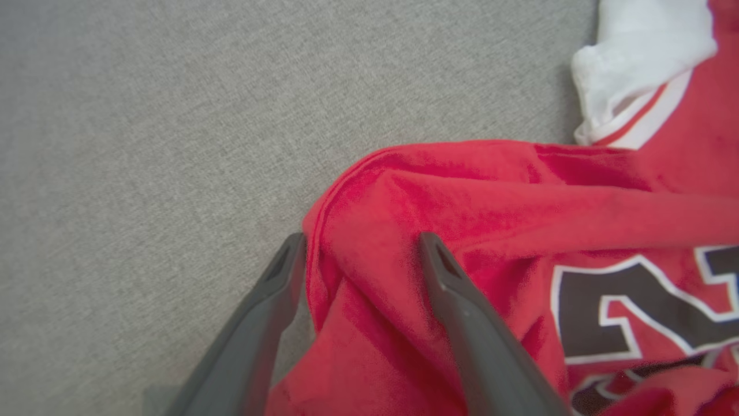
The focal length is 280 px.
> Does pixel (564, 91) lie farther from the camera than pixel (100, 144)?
yep
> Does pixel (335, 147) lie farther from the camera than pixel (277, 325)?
yep
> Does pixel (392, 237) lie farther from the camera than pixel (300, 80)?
nope
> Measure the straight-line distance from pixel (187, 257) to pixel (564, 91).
195 mm
